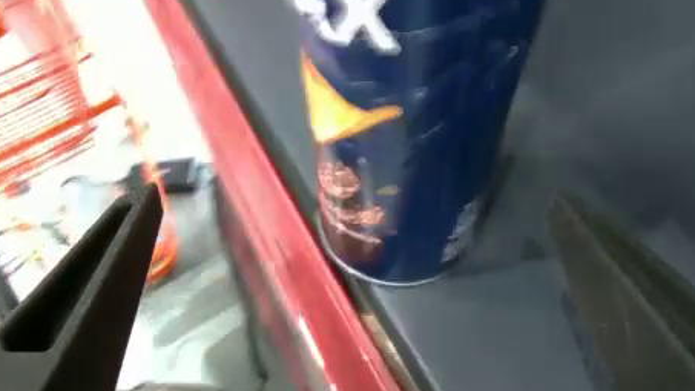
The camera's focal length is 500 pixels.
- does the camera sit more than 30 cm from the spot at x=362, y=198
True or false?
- False.
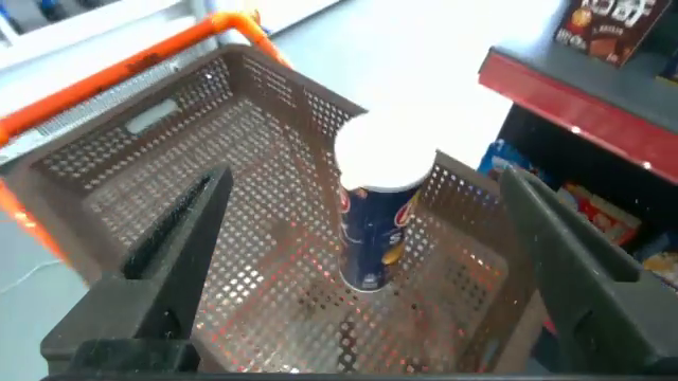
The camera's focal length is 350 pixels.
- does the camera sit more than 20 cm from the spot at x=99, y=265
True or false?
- True.
